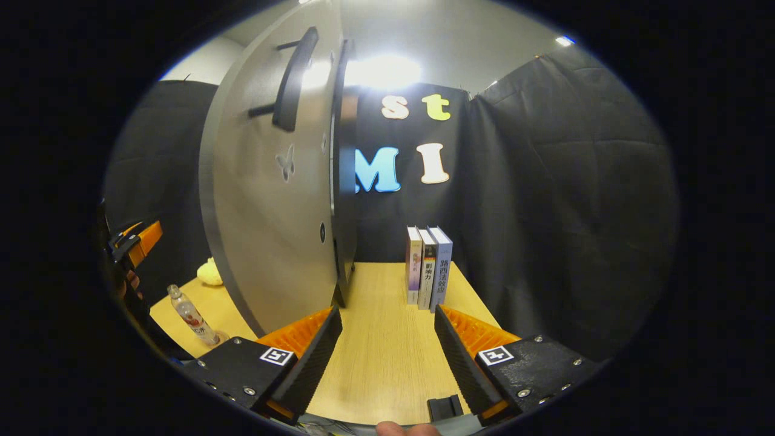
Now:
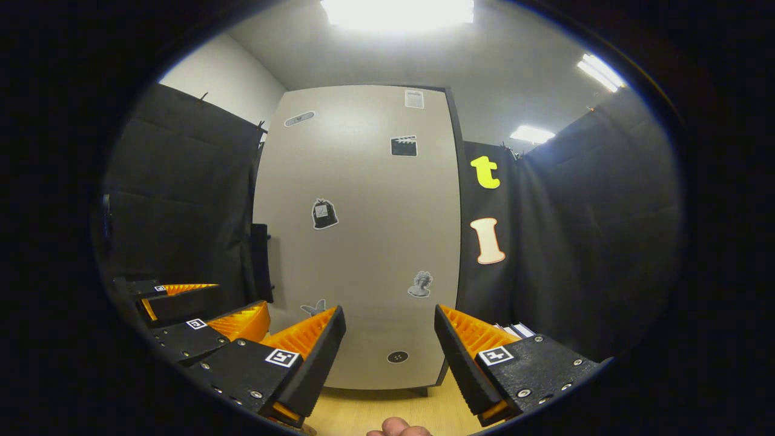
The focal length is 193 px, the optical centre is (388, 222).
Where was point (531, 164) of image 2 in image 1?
[482, 101]
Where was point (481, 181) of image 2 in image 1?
[430, 114]
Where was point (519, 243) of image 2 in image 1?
[466, 167]
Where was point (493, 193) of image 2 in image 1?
[442, 124]
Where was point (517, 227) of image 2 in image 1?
[465, 154]
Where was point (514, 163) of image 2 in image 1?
[469, 102]
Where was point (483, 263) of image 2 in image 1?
[426, 182]
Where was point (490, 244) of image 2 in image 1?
[435, 166]
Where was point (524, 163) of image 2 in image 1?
[476, 101]
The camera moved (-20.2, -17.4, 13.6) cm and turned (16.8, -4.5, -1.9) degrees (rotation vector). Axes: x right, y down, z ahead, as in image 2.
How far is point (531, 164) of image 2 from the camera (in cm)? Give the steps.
Match in image 1: (482, 101)
Lens distortion: too large to triangulate
Depth ≈ 98.6 cm
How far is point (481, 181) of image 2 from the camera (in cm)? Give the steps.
Match in image 1: (430, 114)
Lens distortion: too large to triangulate
Depth ≈ 112.2 cm
